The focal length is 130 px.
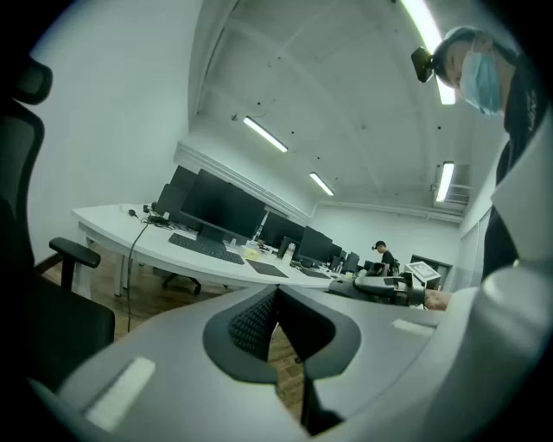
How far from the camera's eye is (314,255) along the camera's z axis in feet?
4.50

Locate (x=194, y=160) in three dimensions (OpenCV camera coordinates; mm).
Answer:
(-2193, -1623, 3010)

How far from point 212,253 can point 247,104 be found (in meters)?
3.48

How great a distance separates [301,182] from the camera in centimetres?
483.8

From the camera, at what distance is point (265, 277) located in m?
0.67

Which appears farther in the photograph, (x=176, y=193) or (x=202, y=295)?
(x=202, y=295)

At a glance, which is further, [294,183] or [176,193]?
[294,183]

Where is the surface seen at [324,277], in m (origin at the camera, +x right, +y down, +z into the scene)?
(0.512, 0.611, 1.272)

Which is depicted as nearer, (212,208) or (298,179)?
(212,208)

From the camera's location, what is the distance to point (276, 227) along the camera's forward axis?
161.0 cm

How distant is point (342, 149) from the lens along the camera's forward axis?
111.28 inches

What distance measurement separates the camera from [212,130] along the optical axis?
3103 mm

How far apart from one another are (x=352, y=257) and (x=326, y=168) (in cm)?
281.0

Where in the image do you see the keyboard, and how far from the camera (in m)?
(205, 247), 0.655 m

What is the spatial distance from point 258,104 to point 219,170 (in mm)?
1960

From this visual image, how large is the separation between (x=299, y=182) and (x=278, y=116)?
8.445ft

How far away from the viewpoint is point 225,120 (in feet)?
10.19

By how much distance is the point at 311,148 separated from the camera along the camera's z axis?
10.535 feet
